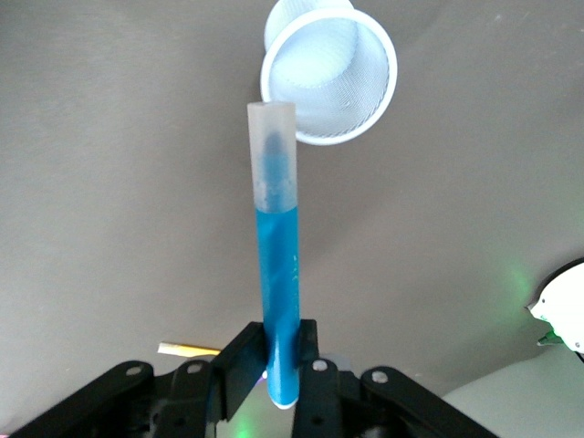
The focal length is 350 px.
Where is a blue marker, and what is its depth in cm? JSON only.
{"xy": [272, 120], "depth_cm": 11.3}
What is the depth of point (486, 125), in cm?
37.4
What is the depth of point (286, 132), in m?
0.12
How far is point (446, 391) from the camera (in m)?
0.86
